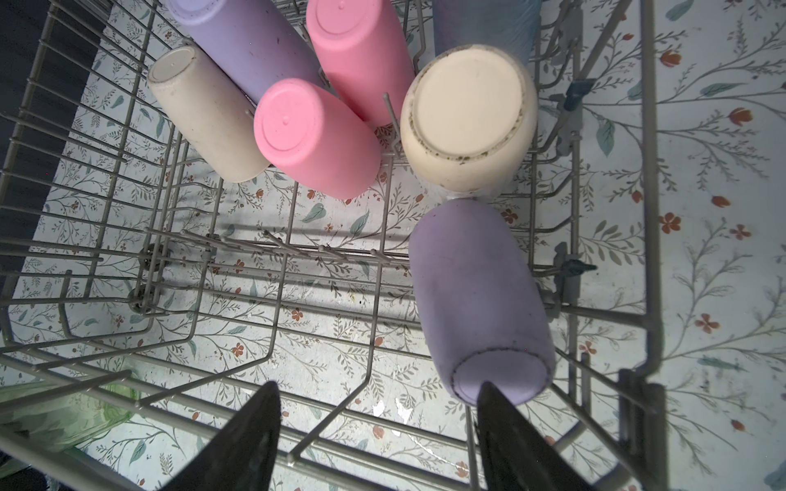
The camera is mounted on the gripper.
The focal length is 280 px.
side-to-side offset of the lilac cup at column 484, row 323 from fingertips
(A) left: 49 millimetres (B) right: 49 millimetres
B
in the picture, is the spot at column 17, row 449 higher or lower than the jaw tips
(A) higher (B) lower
B
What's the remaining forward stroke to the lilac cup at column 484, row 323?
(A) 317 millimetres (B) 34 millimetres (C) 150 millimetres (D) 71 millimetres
B
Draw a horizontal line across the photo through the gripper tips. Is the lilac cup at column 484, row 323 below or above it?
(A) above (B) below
A
